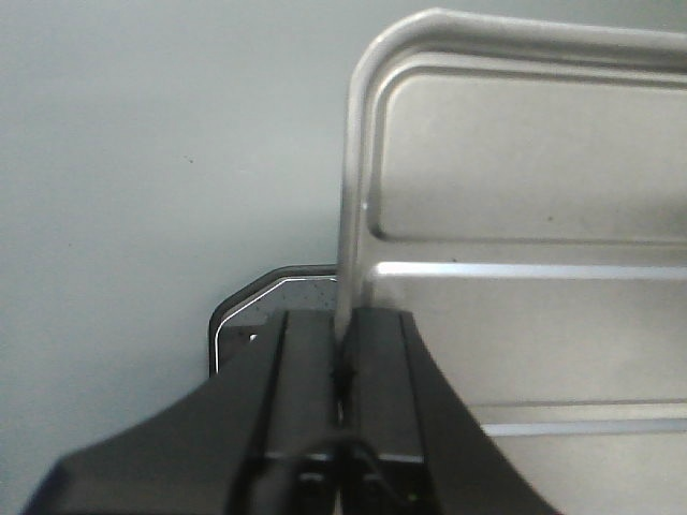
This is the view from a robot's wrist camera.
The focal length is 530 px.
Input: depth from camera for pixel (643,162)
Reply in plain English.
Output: About 0.128 m.
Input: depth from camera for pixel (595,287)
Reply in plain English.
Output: About 0.128 m.
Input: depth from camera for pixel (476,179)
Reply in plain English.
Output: About 0.118 m.
